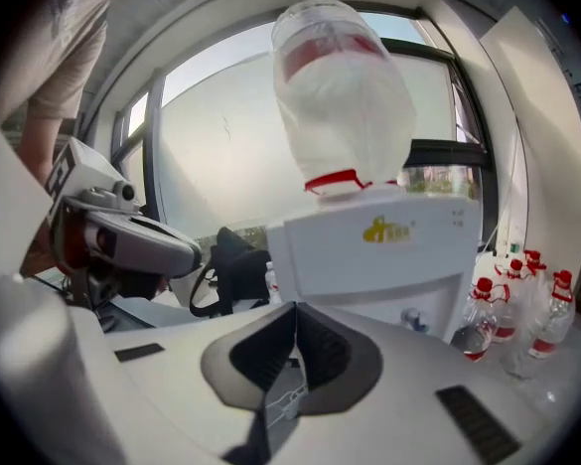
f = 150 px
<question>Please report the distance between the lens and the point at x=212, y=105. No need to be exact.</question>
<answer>About 82 centimetres</answer>
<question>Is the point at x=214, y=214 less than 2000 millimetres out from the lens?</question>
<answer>Yes</answer>
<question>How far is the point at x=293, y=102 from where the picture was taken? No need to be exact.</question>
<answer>About 20 centimetres</answer>
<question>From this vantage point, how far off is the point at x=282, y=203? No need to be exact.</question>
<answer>About 88 centimetres</answer>
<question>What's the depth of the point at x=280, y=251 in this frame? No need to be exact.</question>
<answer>About 19 centimetres</answer>
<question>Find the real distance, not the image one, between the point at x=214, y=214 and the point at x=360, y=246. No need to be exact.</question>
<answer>About 105 centimetres</answer>
